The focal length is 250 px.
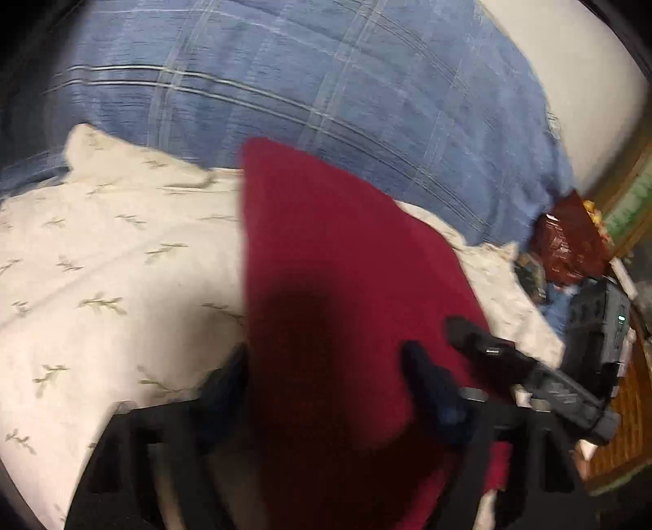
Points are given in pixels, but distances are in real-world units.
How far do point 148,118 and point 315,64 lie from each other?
15.8 cm

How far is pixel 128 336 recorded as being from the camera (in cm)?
9.6

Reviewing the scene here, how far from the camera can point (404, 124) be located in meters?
0.237

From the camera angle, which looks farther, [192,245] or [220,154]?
[220,154]

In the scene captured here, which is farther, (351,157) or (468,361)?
(351,157)

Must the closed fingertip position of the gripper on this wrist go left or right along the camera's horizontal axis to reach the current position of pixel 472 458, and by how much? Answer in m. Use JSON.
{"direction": "right", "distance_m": 0.035}

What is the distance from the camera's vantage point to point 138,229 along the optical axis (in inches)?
5.47

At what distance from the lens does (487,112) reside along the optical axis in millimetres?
250

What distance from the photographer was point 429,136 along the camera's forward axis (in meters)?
0.256

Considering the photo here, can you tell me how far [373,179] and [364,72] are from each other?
0.124 meters

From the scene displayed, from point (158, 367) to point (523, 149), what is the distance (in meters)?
0.573

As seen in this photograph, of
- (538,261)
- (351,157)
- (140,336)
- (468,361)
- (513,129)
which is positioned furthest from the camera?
(538,261)

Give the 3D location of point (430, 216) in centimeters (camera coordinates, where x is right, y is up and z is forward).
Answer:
(14.5, 8.4, 32.8)

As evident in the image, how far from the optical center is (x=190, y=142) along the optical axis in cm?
17.2

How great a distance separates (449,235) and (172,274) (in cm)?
36.6

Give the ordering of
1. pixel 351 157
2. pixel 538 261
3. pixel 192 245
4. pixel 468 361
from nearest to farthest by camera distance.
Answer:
pixel 468 361
pixel 192 245
pixel 351 157
pixel 538 261

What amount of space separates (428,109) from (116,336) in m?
0.355

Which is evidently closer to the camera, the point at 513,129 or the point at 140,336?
the point at 140,336

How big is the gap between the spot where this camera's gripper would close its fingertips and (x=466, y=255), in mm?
363

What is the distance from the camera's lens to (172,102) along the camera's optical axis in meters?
0.141

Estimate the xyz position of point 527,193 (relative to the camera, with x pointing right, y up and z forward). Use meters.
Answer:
(0.427, 0.174, 0.388)

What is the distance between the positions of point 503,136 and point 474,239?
0.637ft

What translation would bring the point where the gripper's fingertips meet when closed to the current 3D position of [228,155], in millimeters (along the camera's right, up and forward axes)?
(-90, 144, 65)

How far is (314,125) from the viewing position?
0.207m

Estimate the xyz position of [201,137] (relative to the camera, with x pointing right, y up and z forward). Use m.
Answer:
(-0.111, 0.120, 0.174)

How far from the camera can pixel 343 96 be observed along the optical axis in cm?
20.0

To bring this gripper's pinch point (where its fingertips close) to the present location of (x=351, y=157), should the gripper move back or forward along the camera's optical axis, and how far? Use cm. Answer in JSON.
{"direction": "forward", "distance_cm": 11.0}
